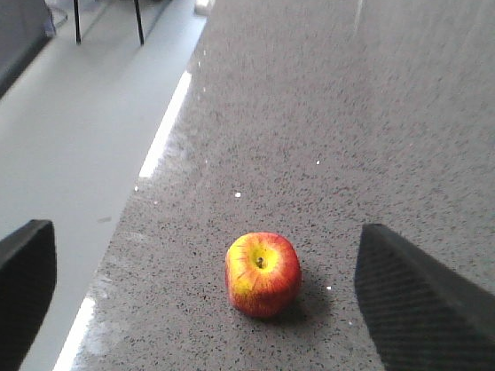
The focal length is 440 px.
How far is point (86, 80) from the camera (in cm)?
216.1
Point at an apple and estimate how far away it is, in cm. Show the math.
Pixel: (263, 273)
Edge pixels: (263, 232), (263, 317)
Size in pixels = 317 - 232 = 85 px
Physical size: about 7.3 cm
Distance = focal length * physical size / size in pixels = 440 * 7.3 / 85 = 37.8 cm
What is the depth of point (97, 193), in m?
1.650
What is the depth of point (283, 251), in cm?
39.0
